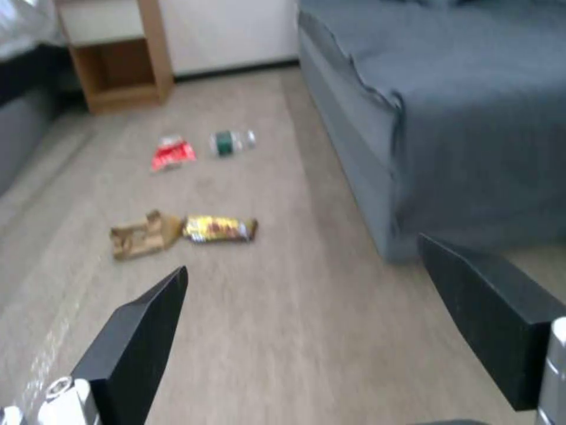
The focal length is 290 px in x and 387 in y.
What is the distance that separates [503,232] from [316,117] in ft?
2.74

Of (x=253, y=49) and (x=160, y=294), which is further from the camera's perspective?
(x=253, y=49)

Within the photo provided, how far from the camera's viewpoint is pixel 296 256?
71.4cm

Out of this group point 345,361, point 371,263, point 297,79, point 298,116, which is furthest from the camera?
point 297,79

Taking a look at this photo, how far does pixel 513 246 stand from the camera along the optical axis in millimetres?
642

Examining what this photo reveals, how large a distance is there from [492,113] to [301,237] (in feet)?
1.47

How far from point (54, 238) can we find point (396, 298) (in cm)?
94.7

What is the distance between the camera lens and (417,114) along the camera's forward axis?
0.47 m

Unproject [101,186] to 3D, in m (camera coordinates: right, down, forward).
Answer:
(-0.655, -0.062, 1.035)

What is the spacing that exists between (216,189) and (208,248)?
0.762ft

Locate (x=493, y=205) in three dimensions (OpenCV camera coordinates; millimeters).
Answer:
(405, -6, 551)

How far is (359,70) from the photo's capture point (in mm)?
627

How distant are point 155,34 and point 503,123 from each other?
1667 millimetres

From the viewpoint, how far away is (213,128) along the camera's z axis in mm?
1315

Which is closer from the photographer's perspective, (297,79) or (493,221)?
(493,221)

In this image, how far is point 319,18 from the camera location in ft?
3.49

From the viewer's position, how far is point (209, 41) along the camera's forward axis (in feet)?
5.88

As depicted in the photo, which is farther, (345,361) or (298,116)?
(298,116)

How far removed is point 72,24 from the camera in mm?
1393

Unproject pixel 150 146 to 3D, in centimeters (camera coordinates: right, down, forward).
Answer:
(-57.4, -20.5, 124.1)

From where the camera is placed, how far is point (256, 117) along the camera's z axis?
134.9cm

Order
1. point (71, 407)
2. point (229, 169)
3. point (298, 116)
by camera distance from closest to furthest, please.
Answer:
point (71, 407), point (229, 169), point (298, 116)

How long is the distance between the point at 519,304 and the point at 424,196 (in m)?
0.48
